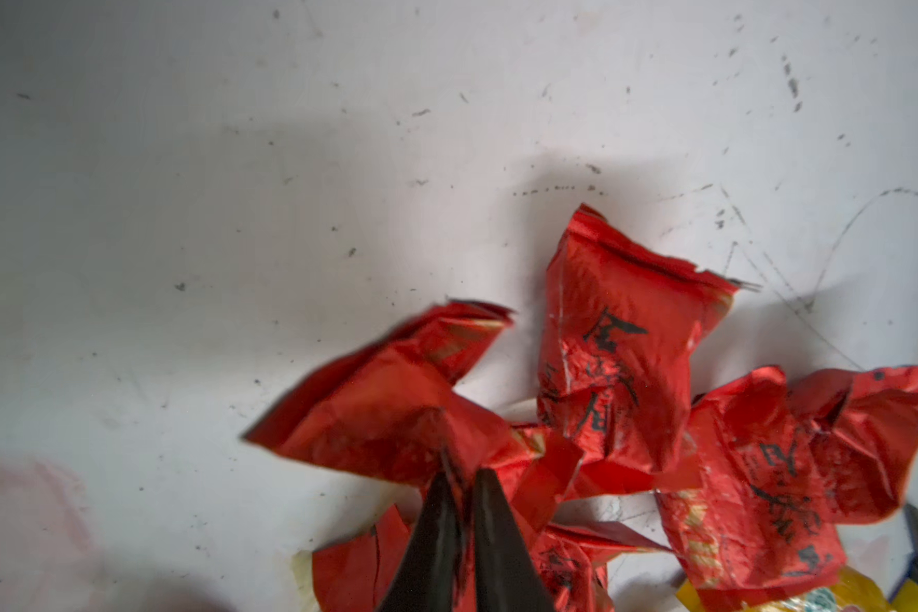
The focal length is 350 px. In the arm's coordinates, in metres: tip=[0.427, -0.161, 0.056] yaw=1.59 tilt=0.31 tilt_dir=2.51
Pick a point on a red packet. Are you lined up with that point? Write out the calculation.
Red packet: at (860, 414)
Going straight down, the gripper lands at: (445, 411)
Offset right in the image ≈ 0.152 m
Offset up in the image ≈ 0.000 m
Image right, in the arm's axes = (cos(yaw), sin(yaw)) = (cos(1.59), sin(1.59)) = (-0.019, 1.000)
Image up, in the arm's axes = (-sin(yaw), cos(yaw)) = (-1.000, -0.019)
Move = offset right * image right + offset up * image up = 0.152 * (-0.019, 1.000) + 0.000 * (-1.000, -0.019) = (-0.003, 0.152) m
Goal = tip + move = (0.427, -0.161) + (-0.003, 0.152) = (0.424, -0.009) m
Distance to move = sqrt((-0.003)^2 + 0.152^2) = 0.152 m
Lined up (within 0.02 m)? 0.152 >= 0.02, so no
